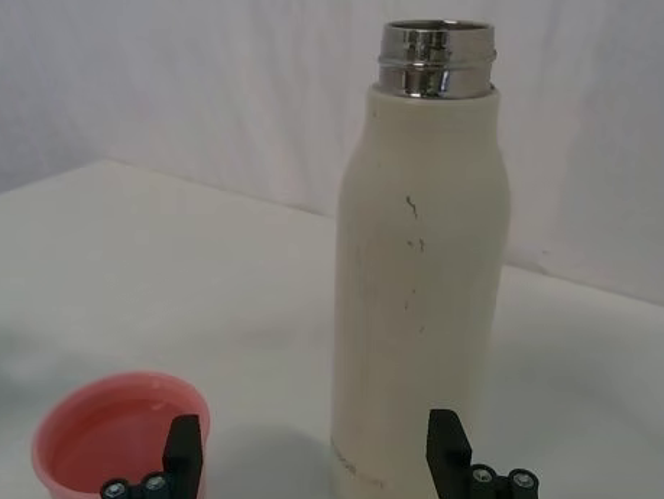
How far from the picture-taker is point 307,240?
1.925 ft

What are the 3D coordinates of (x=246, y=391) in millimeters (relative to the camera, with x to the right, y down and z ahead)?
(-57, 94, 377)

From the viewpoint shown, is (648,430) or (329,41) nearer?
(648,430)

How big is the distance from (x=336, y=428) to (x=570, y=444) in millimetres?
165

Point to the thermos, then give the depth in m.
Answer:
[418, 326], 0.208 m

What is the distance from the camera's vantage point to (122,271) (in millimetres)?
526

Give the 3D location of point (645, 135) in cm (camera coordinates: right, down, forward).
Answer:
(23.3, -8.5, 43.9)

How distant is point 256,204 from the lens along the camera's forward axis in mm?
674

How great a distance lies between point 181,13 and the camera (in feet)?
2.015

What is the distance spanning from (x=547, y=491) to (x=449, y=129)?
22.1cm

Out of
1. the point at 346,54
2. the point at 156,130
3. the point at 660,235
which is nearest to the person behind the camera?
the point at 660,235

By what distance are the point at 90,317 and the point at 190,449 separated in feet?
1.110

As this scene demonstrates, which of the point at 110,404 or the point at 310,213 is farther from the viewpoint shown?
the point at 310,213

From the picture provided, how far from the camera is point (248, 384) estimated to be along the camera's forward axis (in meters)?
0.384

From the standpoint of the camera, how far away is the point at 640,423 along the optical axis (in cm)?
36.0

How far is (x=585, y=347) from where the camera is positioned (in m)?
0.429

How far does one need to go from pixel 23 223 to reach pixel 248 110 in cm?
28.8

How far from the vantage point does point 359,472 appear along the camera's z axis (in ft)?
0.824
